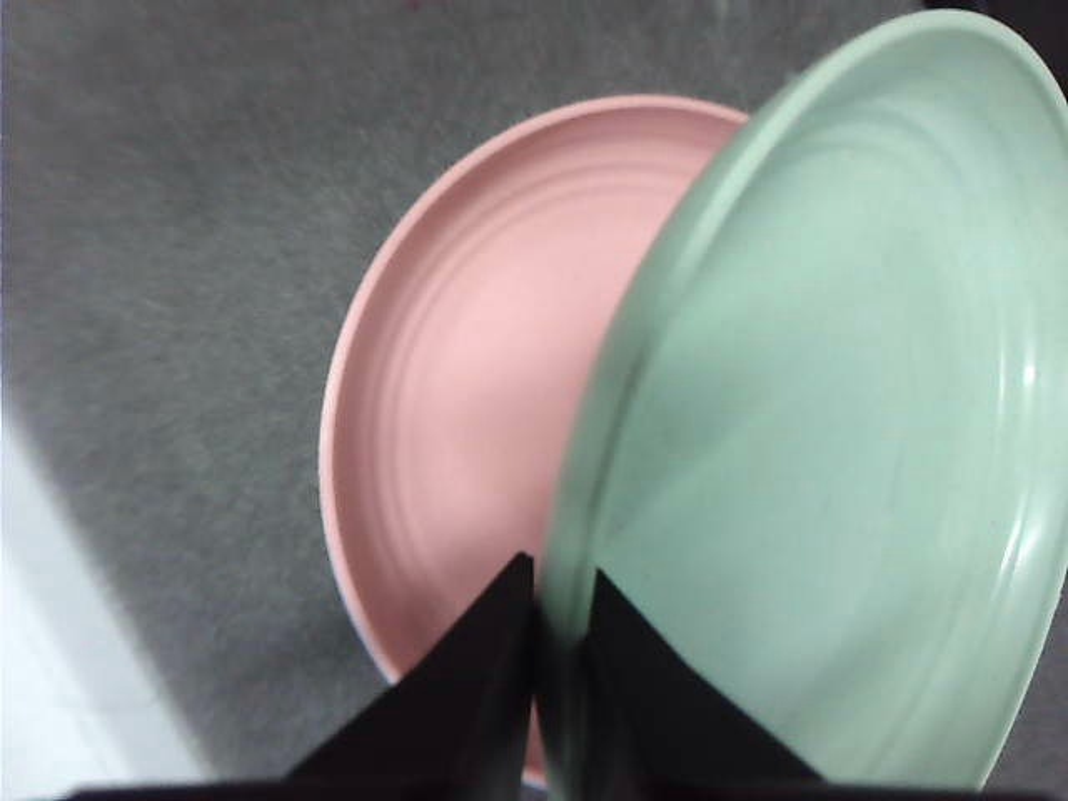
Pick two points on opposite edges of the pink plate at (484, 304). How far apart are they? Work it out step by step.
True span ~ 15.1 cm
Edges: (354, 621), (600, 101)
Span in the image = sqrt((600 - 354)**2 + (621 - 101)**2) = 575 px
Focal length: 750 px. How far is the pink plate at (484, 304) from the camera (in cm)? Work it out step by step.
Depth = focal length * true span / span in the image = 750 * 15.1 / 575 = 19.7 cm
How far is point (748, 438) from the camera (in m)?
0.128
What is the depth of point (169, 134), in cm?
20.6
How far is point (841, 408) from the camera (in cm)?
14.3
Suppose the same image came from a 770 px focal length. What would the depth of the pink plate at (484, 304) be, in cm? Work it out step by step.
Depth = focal length * true span / span in the image = 770 * 15.1 / 575 = 20.2 cm
